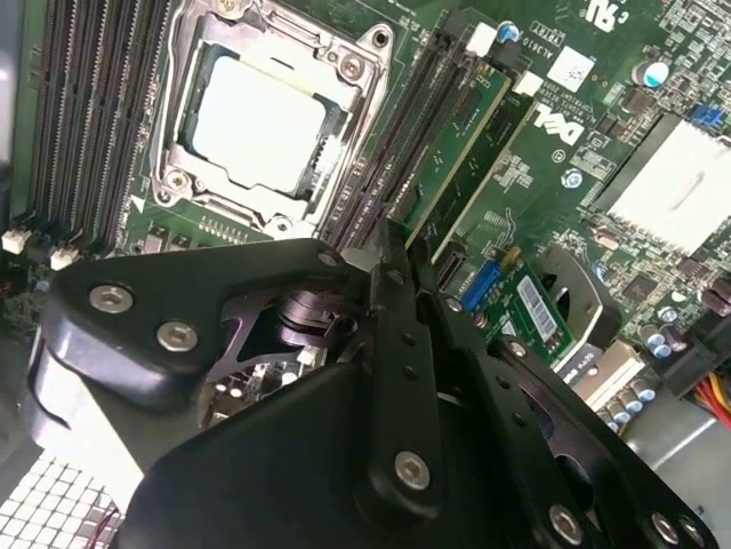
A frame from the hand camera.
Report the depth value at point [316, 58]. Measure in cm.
Approx. 16.0 centimeters.
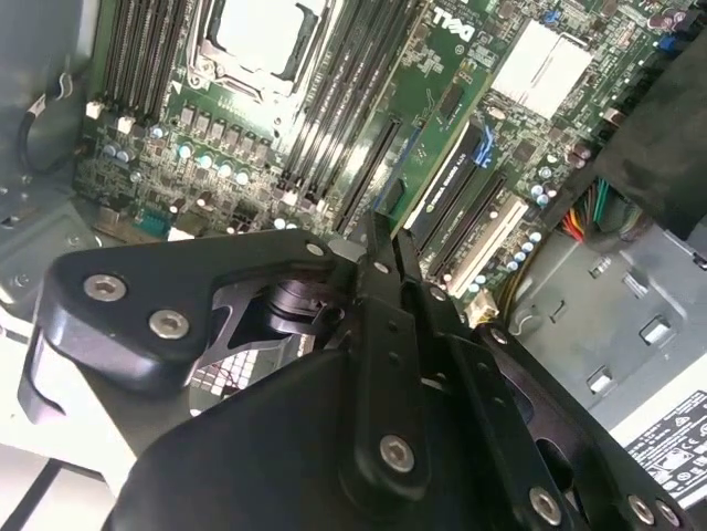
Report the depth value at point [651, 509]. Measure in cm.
Approx. 8.3 centimeters.
